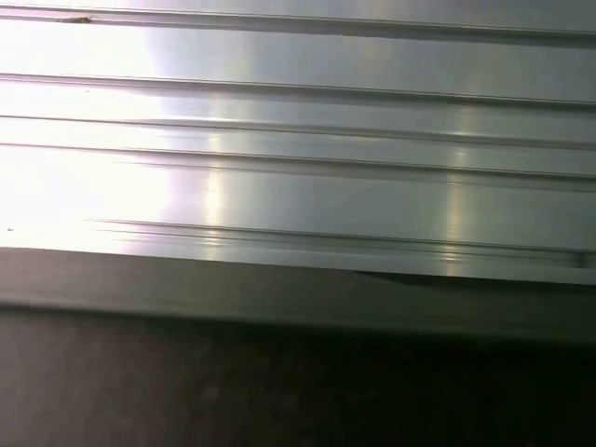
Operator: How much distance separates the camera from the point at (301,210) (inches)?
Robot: 8.7 inches
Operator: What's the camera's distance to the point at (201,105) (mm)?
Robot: 211 millimetres
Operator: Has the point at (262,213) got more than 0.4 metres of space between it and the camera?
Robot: no
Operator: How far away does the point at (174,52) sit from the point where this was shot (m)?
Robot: 0.204 metres
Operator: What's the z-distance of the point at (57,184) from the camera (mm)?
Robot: 224 millimetres
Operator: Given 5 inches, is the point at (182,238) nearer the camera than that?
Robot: no
